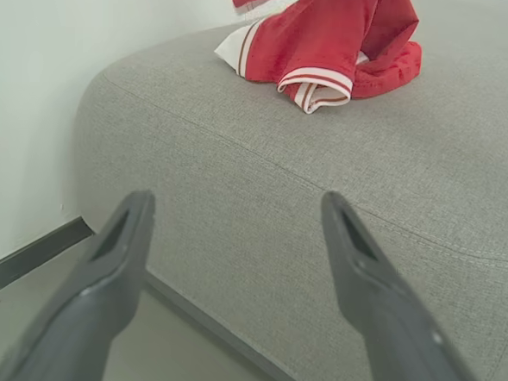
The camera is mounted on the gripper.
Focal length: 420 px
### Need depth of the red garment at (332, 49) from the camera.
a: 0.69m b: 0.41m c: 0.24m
b

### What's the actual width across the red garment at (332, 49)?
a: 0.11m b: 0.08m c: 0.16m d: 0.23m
c

